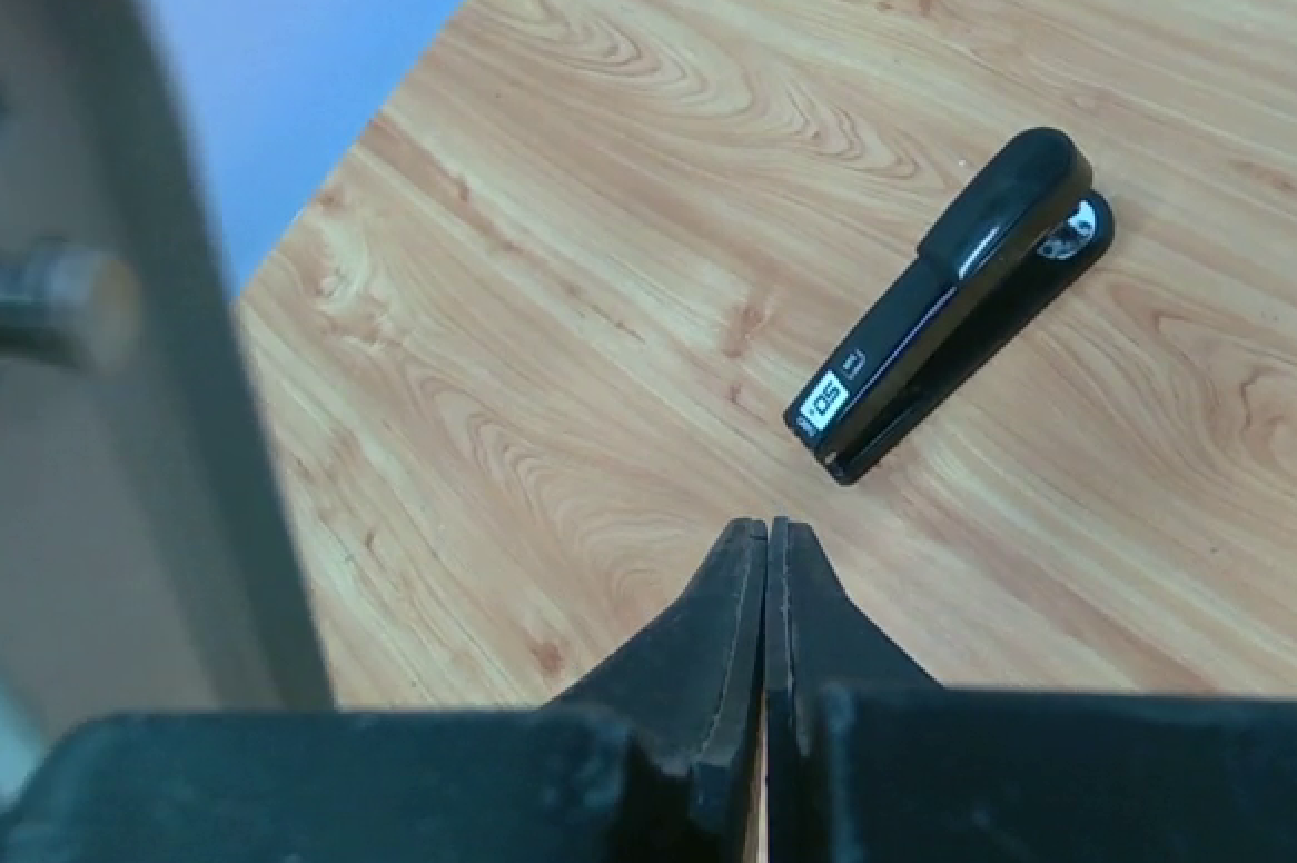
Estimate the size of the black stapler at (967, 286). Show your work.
Real size ≈ 14.2 cm
Endpoints: (808, 446), (1090, 164)
Apparent size = sqrt((1090 - 808)^2 + (446 - 164)^2) = 399 px
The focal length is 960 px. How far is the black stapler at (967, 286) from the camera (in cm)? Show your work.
Depth = focal length * real size / apparent size = 960 * 14.2 / 399 = 34.2 cm
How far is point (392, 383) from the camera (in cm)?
51.1
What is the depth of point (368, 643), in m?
0.460
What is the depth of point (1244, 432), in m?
0.333
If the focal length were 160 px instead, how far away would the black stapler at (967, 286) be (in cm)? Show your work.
Depth = focal length * real size / apparent size = 160 * 14.2 / 399 = 5.7 cm
